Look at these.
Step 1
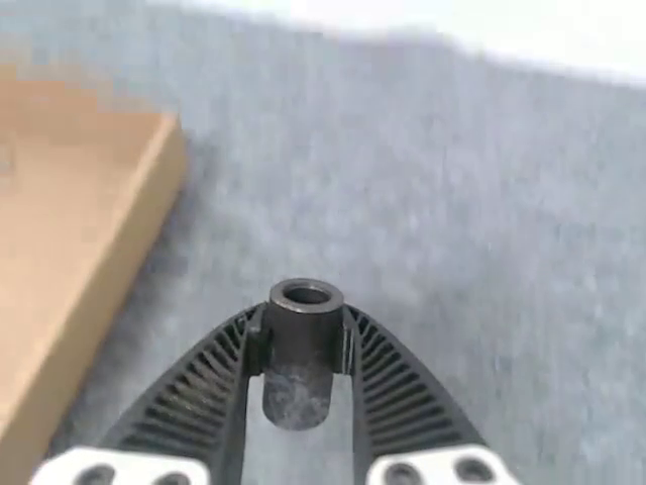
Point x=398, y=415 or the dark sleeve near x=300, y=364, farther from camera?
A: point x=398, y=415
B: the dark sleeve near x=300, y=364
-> B
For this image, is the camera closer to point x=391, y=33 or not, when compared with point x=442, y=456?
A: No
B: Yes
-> A
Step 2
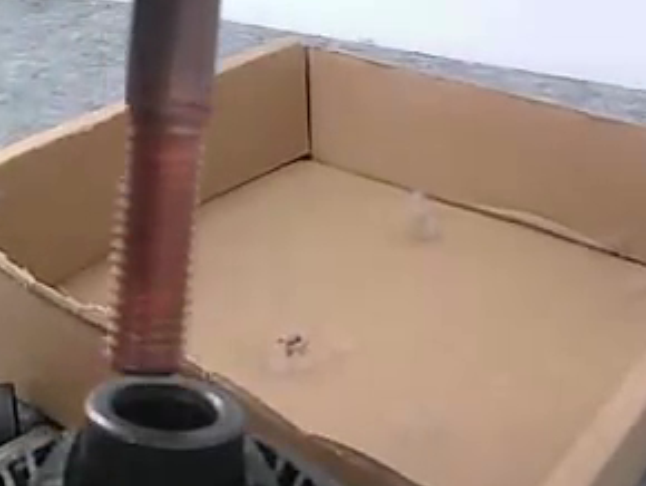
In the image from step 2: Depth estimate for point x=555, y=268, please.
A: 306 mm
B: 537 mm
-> A
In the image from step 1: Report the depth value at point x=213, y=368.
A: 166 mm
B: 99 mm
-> B
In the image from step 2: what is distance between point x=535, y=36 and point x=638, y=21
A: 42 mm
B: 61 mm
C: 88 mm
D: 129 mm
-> A
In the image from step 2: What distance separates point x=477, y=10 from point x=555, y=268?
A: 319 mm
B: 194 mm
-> B
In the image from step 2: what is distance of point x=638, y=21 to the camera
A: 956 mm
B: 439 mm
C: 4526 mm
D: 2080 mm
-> B
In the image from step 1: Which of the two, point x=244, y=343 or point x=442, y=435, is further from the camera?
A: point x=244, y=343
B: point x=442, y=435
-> A
